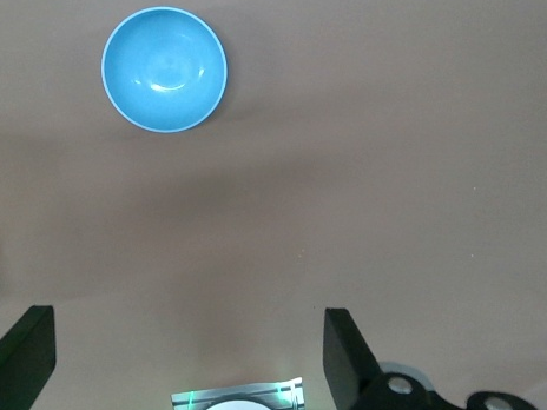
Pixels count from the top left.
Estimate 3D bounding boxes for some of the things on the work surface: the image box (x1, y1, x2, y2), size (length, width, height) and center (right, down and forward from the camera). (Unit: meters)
blue bowl: [101, 7, 228, 133]; [0.131, 0.131, 0.044]; [-0.120, -0.152, 0.491] m

